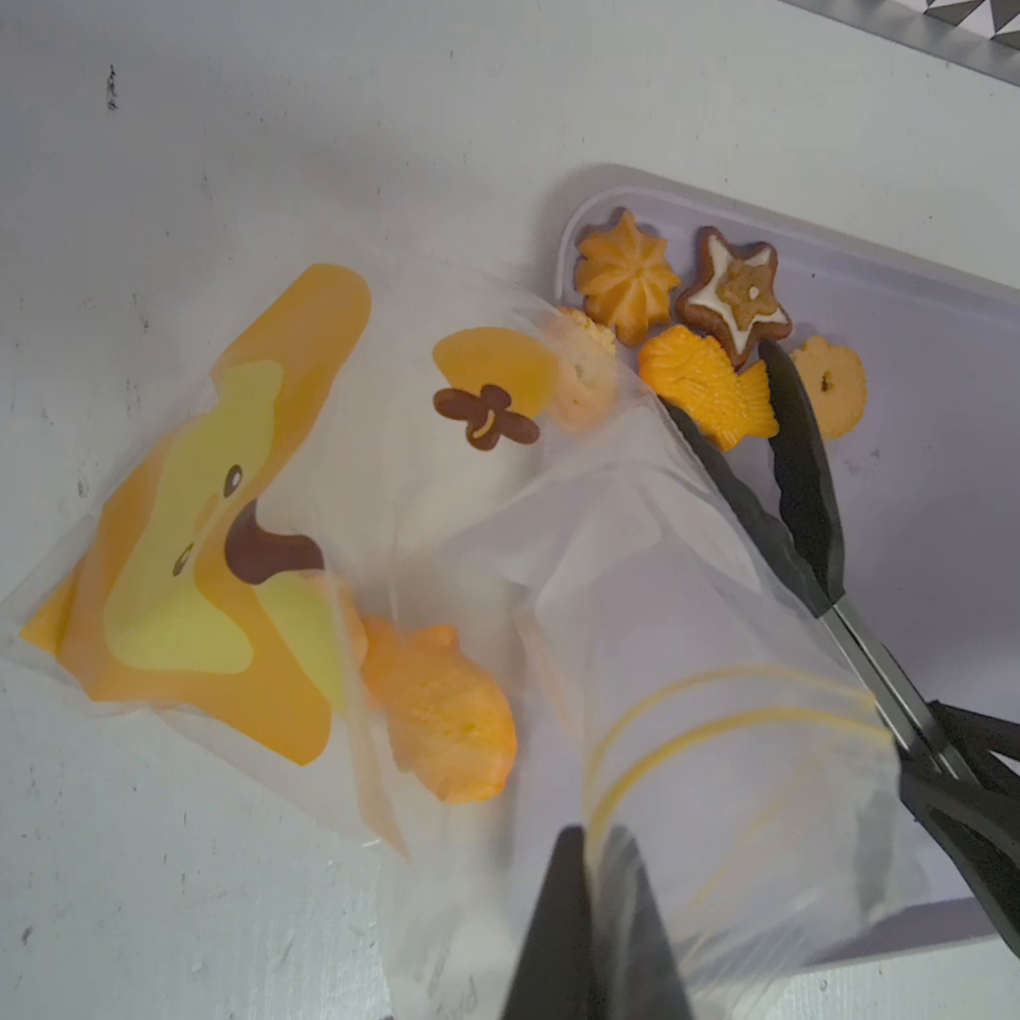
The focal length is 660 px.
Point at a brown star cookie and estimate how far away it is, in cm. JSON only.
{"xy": [730, 303], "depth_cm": 27.5}
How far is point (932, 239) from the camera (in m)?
0.34
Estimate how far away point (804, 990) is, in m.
0.27
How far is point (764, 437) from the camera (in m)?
0.28
